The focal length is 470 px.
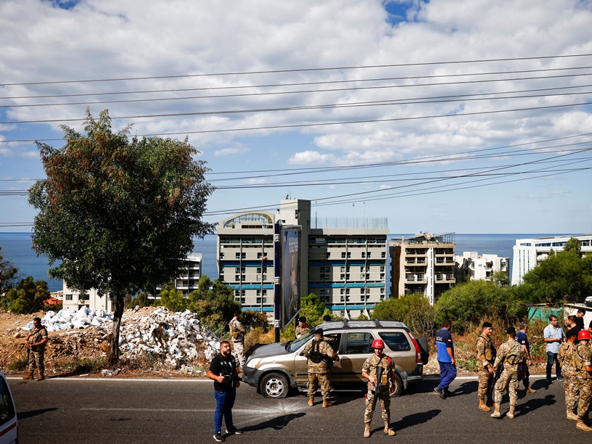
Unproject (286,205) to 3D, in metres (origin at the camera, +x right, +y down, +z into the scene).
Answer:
(-1.49, -2.63, 76.19)

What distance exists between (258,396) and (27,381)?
5.91 meters

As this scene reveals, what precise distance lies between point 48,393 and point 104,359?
287 cm

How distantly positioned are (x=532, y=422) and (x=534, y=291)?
5846 centimetres

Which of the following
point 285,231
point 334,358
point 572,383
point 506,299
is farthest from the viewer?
point 506,299

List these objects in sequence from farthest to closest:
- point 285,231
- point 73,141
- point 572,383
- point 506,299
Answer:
point 506,299 → point 285,231 → point 73,141 → point 572,383

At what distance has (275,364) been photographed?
10074 millimetres

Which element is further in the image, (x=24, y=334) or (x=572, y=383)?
(x=24, y=334)

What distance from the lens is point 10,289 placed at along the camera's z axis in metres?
52.1

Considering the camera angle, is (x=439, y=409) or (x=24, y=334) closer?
(x=439, y=409)

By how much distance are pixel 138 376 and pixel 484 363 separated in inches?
334

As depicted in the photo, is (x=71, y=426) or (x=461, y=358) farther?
(x=461, y=358)

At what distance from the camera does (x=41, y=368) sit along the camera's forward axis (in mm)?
11889

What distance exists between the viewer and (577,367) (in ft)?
25.5

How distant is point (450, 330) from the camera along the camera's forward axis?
10.3 meters

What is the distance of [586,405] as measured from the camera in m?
7.70

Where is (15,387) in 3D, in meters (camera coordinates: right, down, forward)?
(-6.44, 3.81, 11.36)

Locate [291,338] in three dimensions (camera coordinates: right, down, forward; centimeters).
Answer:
(-26, 719, 2914)

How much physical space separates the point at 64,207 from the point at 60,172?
98cm

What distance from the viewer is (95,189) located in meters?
12.7

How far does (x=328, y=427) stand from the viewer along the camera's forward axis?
8331 millimetres

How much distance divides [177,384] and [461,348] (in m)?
8.28

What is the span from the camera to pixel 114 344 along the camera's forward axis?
1364 cm
